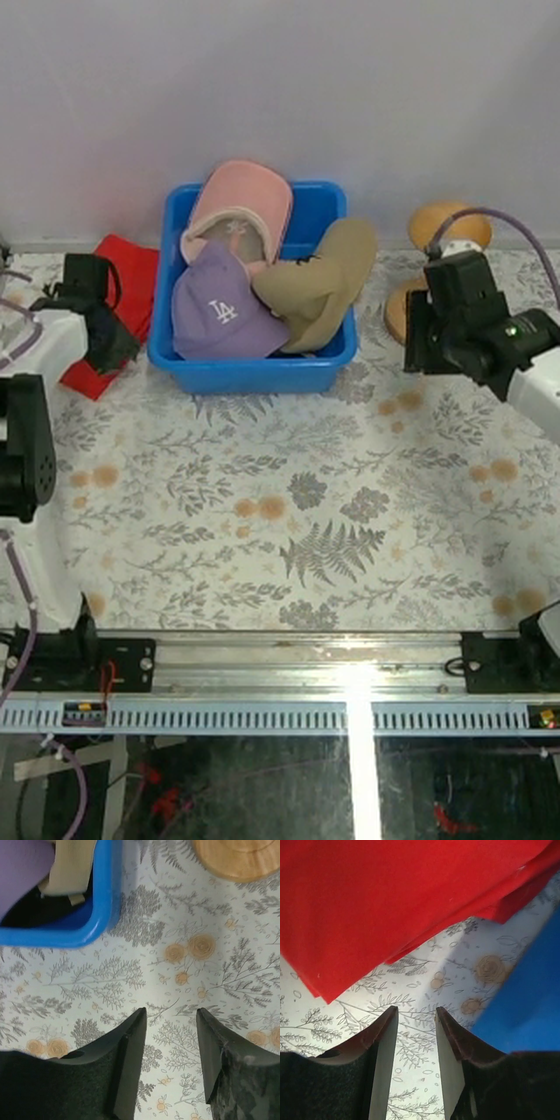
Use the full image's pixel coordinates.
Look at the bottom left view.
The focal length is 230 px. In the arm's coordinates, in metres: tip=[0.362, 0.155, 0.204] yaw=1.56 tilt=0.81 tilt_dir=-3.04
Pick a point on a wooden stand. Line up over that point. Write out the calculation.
Wooden stand: at (245, 857)
Where the gripper would land: (187, 985)
Gap right in the image: about 0.077 m
Gap up in the image: about 0.173 m
Image right, in the arm's axes = (cos(yaw), sin(yaw)) = (cos(1.56), sin(1.56)) = (0.011, 1.000)
Image up, in the arm's axes = (-sin(yaw), cos(yaw)) = (-1.000, 0.011)
Move = gap right * image right + gap up * image up = 0.077 * (0.011, 1.000) + 0.173 * (-1.000, 0.011) = (-0.172, 0.079) m
Goal = tip + move = (0.362, 0.155) + (-0.172, 0.079) = (0.190, 0.234) m
Distance to move = sqrt((-0.172)^2 + 0.079^2) = 0.189 m
Lined up before the move (within 0.02 m)? 0.189 >= 0.02, so no
